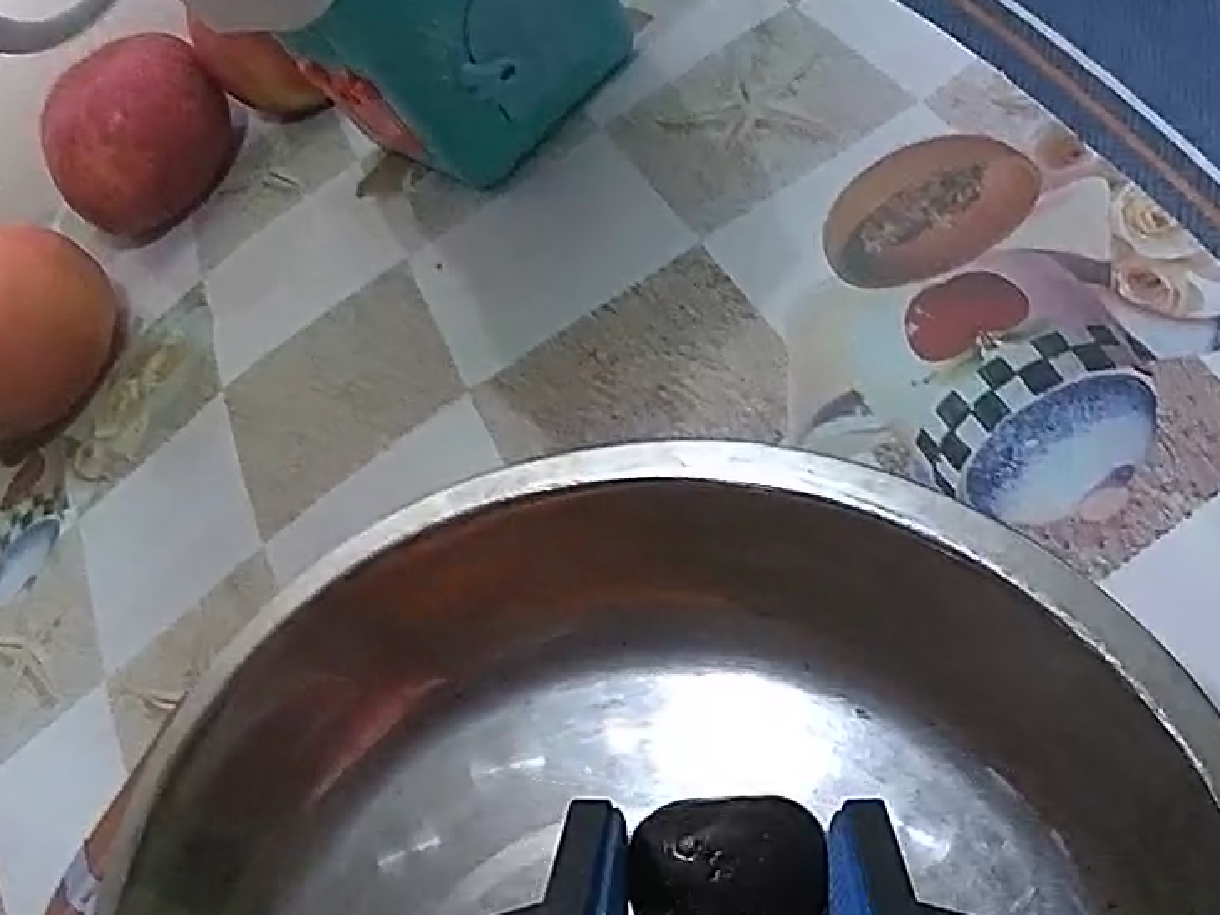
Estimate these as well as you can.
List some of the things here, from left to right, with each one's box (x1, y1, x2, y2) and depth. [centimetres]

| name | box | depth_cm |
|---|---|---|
| red apple | [40, 32, 238, 239] | 29.0 |
| red apple | [184, 10, 330, 119] | 29.5 |

